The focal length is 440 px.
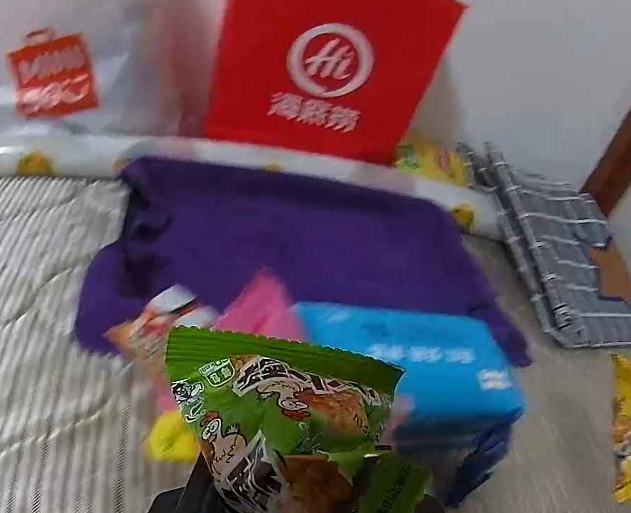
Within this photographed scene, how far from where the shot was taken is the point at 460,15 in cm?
40.7

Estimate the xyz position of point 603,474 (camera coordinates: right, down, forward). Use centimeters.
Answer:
(27.3, 18.5, 30.5)

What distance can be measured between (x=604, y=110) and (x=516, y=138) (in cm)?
19.8

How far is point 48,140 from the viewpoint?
383 mm

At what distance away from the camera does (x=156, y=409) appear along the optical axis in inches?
9.59

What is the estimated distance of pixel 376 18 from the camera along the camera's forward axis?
414 millimetres

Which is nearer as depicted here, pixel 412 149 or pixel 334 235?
pixel 334 235

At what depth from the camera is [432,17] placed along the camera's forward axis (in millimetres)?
412

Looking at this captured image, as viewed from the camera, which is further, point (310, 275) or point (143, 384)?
point (310, 275)

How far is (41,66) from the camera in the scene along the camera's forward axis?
349 mm

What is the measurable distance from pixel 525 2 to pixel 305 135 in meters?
0.393

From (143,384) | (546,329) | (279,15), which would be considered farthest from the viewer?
(546,329)

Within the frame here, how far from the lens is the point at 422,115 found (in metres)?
0.626

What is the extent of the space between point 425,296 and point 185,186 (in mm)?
258

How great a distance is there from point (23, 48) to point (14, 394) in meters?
0.332

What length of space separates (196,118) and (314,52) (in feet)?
0.615

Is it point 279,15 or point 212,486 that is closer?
point 212,486

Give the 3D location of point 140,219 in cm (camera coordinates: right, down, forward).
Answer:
(-14.5, -3.5, 34.7)

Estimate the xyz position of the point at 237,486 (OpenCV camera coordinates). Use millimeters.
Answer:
(-15, 45, 77)

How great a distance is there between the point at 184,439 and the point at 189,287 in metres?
0.159

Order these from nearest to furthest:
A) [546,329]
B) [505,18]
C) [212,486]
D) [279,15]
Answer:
[212,486]
[279,15]
[546,329]
[505,18]

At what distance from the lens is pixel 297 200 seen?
1.528 ft

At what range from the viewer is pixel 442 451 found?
27.6cm
